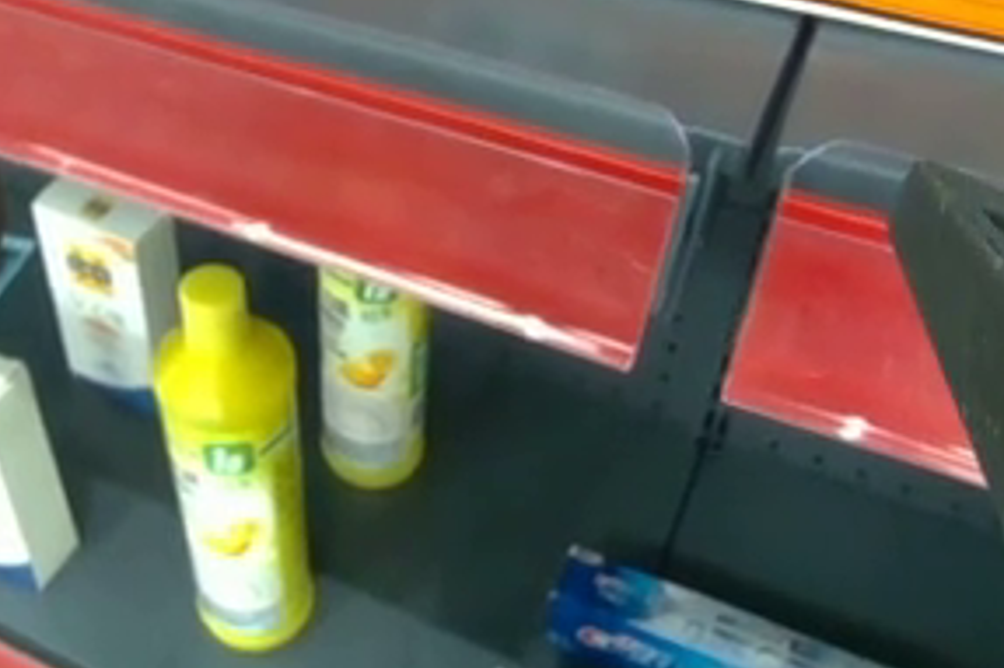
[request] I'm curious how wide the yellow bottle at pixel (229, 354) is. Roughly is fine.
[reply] Approx. 5 cm.
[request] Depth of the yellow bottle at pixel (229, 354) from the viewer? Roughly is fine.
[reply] Approx. 46 cm.
